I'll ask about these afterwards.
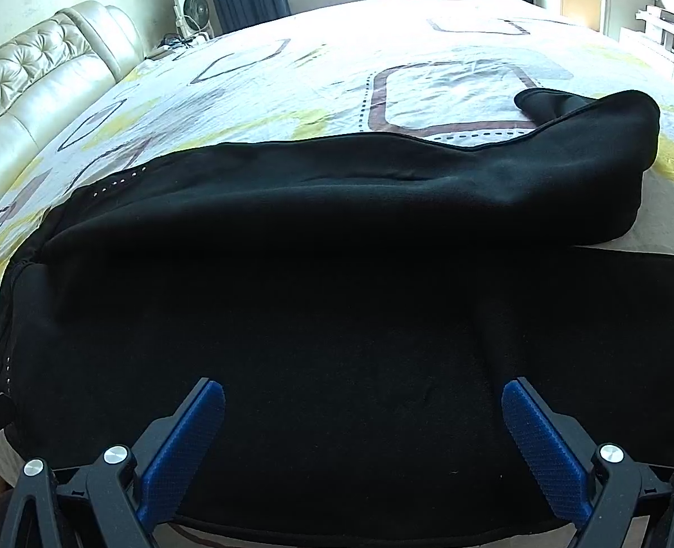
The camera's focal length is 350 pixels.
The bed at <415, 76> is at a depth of 38.8 centimetres.
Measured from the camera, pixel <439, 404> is 13.8 centimetres away.
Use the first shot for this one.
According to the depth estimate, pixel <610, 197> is 15.6 centimetres from the camera.
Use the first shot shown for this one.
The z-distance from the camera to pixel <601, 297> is 14.9 centimetres.
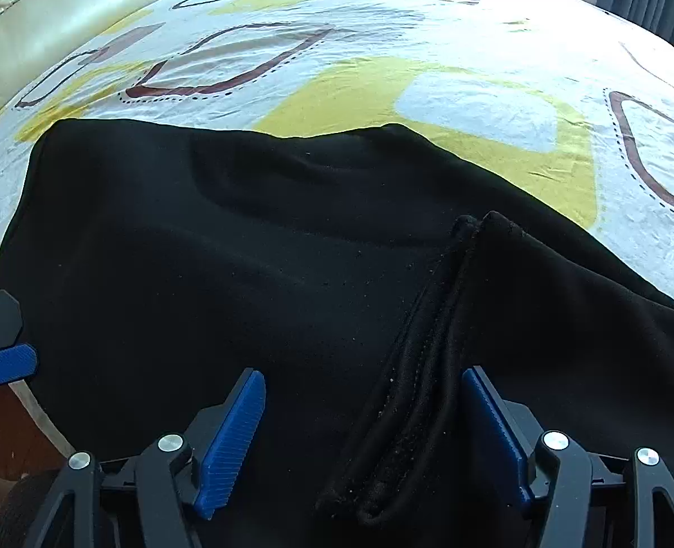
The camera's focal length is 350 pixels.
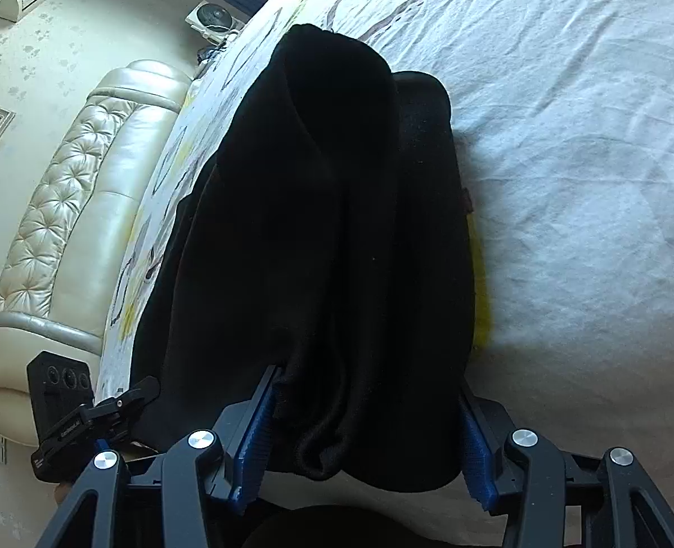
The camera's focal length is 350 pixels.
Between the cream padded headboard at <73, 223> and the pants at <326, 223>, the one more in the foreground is the pants.
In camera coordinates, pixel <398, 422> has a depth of 9.4 centimetres.
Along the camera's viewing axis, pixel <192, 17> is 197.3 centimetres out.
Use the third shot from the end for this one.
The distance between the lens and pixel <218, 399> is 11.0 centimetres.
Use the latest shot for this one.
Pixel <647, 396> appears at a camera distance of 6.2 centimetres.
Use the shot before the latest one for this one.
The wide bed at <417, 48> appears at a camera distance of 31.3 centimetres.
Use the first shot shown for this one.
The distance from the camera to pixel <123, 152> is 46.9 centimetres.
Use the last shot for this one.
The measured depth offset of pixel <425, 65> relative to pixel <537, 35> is 5.9 centimetres.
